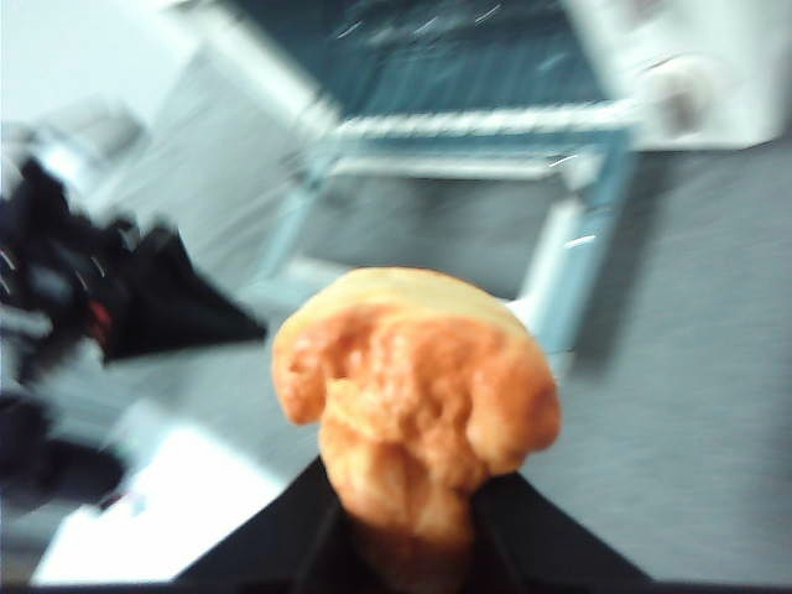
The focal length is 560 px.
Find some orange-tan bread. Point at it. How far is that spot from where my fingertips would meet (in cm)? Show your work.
Where the fingertips would meet: at (410, 429), depth ≈ 12.3 cm
Orange-tan bread: at (415, 390), depth ≈ 7.8 cm
Forward = object depth - fingertip depth = 7.8 - 12.3 = -4.5 cm
Right of the fingertips ≈ 0.0 cm
Down from the fingertips ≈ -1.6 cm
Total distance = √(forward² + right² + down²) = √((-4.5)² + 0.0² + (-1.6)²) = 4.8 cm
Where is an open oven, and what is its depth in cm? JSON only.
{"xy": [470, 74], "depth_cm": 46.1}
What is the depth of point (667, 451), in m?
0.285
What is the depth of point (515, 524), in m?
0.077
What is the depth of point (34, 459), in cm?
44.8
